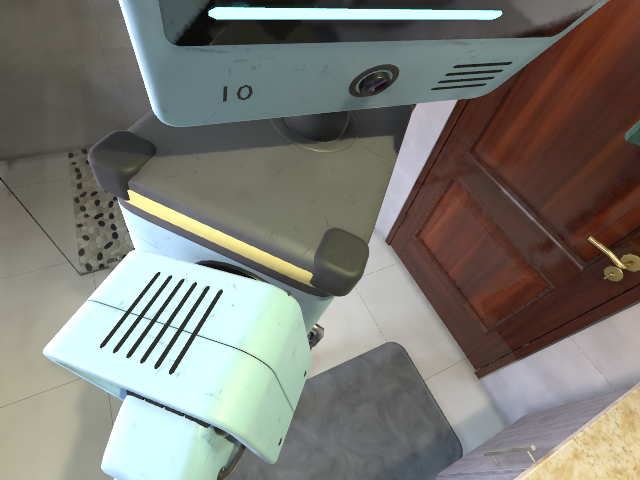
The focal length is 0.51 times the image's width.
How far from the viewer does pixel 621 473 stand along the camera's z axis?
77.3 cm

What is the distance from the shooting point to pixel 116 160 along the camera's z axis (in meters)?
0.27

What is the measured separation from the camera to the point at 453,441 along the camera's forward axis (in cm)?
146.7

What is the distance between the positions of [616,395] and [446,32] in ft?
4.23

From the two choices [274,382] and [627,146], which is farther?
[627,146]

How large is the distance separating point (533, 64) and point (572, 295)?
0.76 m

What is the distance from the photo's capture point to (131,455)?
270mm

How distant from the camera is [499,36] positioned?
238 millimetres

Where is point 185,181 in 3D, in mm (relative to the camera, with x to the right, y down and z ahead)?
(-112, -49, 281)

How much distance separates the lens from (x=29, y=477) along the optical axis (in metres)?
1.20

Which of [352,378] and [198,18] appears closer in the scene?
[198,18]

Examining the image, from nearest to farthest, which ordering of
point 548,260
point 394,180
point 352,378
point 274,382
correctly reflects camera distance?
point 274,382 < point 548,260 < point 352,378 < point 394,180

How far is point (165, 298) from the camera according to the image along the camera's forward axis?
0.867 feet

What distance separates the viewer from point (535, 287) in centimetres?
125.9

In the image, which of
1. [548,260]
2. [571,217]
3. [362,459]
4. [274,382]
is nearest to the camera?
[274,382]

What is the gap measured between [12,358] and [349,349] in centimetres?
144.9

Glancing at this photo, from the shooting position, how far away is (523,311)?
132.4 centimetres

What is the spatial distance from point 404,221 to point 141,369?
5.717ft

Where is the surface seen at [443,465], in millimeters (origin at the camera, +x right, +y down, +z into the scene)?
(515, 941, 1407)

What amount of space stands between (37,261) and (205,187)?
1911 millimetres

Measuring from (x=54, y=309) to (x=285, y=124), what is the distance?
1.74 metres

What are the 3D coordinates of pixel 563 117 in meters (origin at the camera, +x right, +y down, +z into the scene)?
(0.733, -0.369, 1.015)

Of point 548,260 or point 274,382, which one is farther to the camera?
point 548,260
